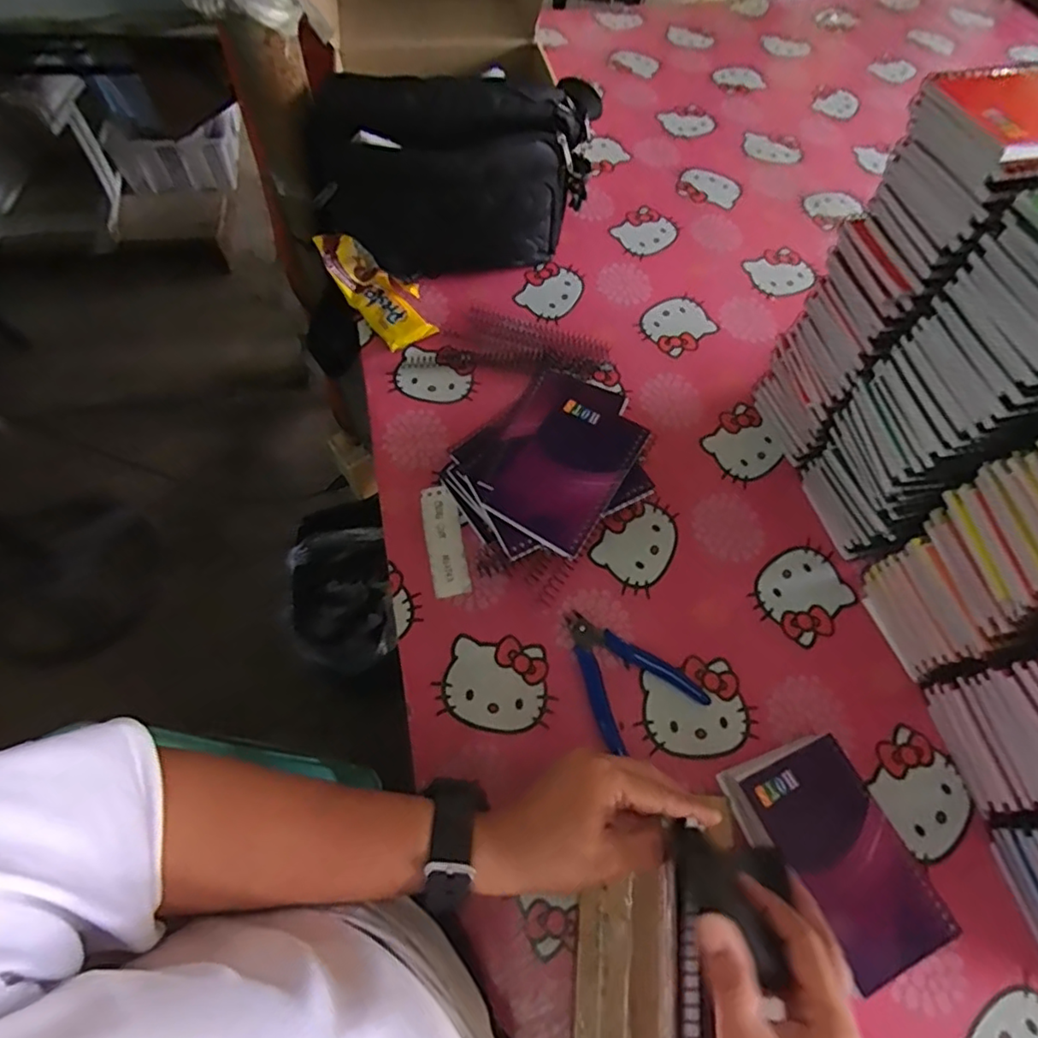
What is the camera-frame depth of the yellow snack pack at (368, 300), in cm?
63.3
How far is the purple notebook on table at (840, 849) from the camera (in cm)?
40.4
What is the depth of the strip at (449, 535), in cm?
52.6
